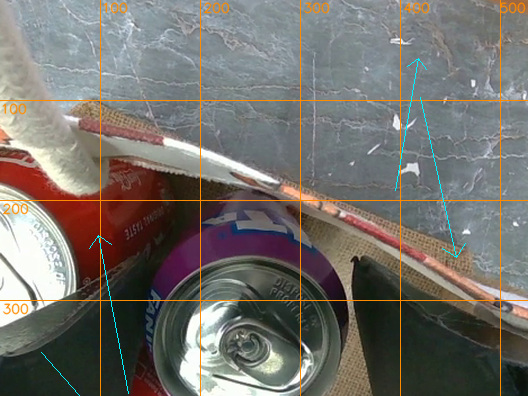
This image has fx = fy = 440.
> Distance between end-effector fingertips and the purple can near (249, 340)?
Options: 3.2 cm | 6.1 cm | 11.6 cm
3.2 cm
